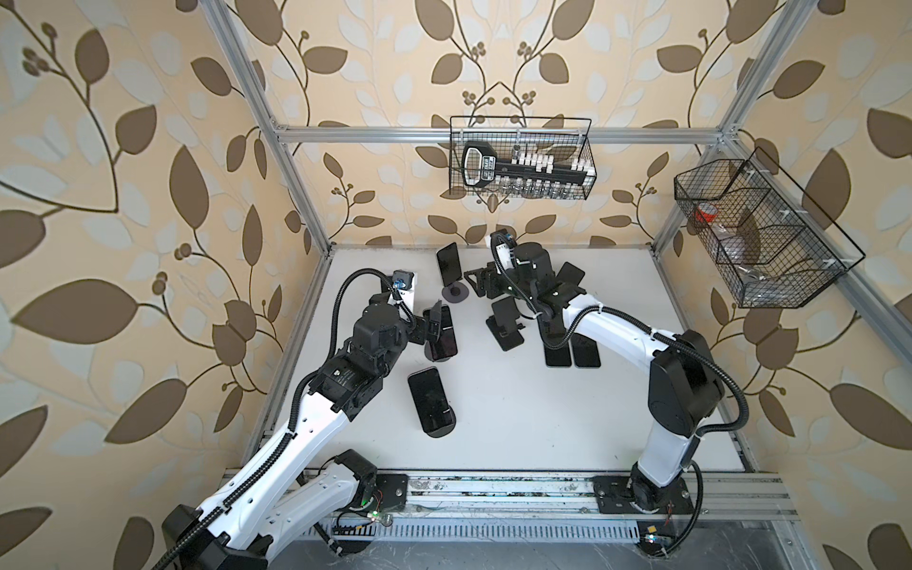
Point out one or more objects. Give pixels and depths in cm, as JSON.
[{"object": "black tool with vials", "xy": [527, 173], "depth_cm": 85.6}, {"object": "black phone", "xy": [448, 251], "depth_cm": 97.6}]
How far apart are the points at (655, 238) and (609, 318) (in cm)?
82.4
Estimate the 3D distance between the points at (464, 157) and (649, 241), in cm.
79.5
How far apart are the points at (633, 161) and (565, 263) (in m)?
0.35
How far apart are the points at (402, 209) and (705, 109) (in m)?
0.89
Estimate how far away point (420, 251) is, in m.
1.23
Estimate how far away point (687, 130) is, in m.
0.94
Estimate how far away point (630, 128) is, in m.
0.93
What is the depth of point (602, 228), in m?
1.20
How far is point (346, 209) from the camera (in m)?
1.15
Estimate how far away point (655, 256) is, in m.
1.24
